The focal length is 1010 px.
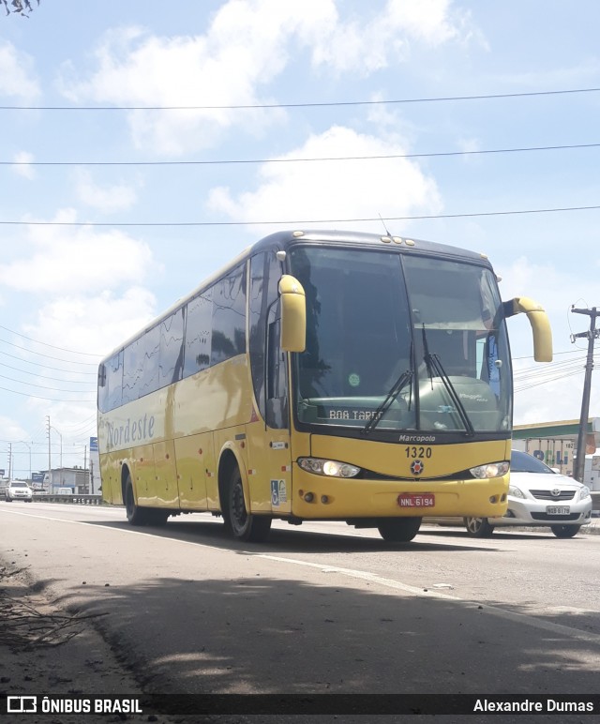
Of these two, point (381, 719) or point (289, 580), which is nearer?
point (381, 719)

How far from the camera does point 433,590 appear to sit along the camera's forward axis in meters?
8.20

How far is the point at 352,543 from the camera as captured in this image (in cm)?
1432

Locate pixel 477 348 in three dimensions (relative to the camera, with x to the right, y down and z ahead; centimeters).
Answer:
(224, -17, 1271)

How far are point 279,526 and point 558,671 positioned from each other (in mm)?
16520

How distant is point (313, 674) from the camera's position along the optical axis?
4.94 meters

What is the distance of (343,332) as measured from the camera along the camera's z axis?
1205 cm

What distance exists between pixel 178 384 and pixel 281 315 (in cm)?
605

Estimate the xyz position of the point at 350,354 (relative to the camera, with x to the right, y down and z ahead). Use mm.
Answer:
(594, -83, 11922)

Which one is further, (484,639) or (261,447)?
(261,447)

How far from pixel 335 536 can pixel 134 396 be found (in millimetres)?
6262

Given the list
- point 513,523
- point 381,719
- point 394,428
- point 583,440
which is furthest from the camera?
point 583,440

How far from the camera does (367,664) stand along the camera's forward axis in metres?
5.16

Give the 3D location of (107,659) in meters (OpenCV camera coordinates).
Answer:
(-1.07, 1.65, 5.59)

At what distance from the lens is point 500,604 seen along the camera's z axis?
742cm

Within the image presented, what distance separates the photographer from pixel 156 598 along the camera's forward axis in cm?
768

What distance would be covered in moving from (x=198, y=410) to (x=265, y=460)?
3.48 m

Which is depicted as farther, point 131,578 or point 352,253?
point 352,253

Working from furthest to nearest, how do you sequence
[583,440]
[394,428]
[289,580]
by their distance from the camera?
[583,440]
[394,428]
[289,580]

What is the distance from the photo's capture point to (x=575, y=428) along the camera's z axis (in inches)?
2206

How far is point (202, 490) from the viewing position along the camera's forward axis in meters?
15.4

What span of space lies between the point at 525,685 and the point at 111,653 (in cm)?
238

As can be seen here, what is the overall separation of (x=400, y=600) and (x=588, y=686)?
2.90m
